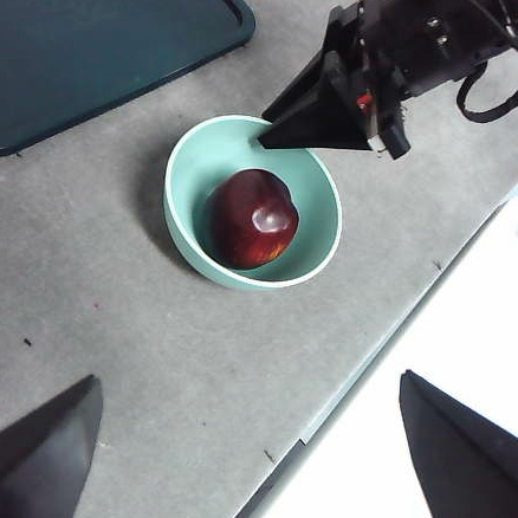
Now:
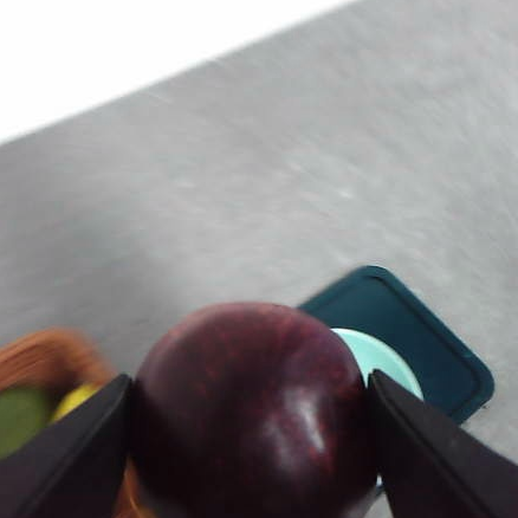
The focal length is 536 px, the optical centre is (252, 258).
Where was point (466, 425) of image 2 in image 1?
[227, 57]
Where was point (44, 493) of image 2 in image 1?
on the gripper
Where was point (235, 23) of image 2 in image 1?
out of view
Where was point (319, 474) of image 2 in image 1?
moved
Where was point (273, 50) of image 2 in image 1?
out of view
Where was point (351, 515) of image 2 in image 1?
on the gripper
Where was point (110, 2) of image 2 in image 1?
out of view
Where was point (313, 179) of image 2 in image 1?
out of view
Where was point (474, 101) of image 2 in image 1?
out of view
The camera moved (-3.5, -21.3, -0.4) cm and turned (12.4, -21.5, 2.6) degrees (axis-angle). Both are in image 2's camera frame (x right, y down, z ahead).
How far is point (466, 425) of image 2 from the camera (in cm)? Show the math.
Same point in image 1: (227, 57)
Lens distortion: small
Corrected for the turn = (227, 57) rotated by (-12.4, 21.5, -2.6) degrees = (424, 172)
Shift in y = 172 − 425 = -253 px
Pixels from centre = 172 − 258 = -86 px
Depth = (focal length × move down − pixels from centre × move ahead) / shift = (536 × (-21.3) − (-86) × (-0.4)) / (-253) = (-11416.8 − 34.4) / (-253) = -11451.2 / (-253) = 45.3 cm
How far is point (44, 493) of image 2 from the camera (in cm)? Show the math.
Same point in image 1: it moves with the camera, so can't triangulate
Depth by eye ≈ 7.9 cm
